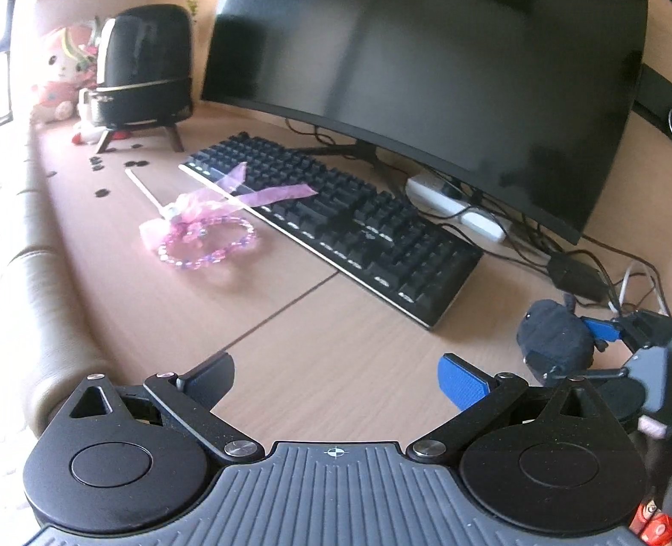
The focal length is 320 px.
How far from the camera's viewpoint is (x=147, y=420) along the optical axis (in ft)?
0.262

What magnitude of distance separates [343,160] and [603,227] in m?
0.468

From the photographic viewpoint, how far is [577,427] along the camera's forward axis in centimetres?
5.5

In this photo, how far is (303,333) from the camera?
0.882 ft

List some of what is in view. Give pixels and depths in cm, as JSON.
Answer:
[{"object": "white power strip", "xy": [453, 206], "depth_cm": 47.2}, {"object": "black keyboard", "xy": [334, 218], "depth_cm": 35.1}, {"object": "desk", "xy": [291, 338], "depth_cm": 26.3}, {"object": "black speaker", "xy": [142, 69], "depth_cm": 41.2}, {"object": "black adapter", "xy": [577, 274], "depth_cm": 37.3}, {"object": "curved monitor", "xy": [419, 82], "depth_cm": 35.6}]

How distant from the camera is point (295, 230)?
1.150 ft

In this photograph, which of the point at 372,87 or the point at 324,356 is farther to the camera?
the point at 372,87

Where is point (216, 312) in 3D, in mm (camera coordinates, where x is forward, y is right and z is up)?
(268, -106, -35)

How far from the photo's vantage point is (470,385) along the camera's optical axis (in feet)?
0.343

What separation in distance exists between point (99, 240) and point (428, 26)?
497 mm

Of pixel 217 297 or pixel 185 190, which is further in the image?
pixel 185 190

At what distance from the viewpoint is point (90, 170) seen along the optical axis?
0.442m

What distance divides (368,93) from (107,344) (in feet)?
1.435

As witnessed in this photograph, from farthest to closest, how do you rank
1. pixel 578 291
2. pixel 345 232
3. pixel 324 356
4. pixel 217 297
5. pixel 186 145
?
pixel 186 145 → pixel 578 291 → pixel 345 232 → pixel 217 297 → pixel 324 356

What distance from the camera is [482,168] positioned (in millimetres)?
360

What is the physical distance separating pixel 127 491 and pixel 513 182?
42.6cm

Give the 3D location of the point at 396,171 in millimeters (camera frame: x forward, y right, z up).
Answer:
(555, 110, 185)

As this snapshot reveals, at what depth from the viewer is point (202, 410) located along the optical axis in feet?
0.241
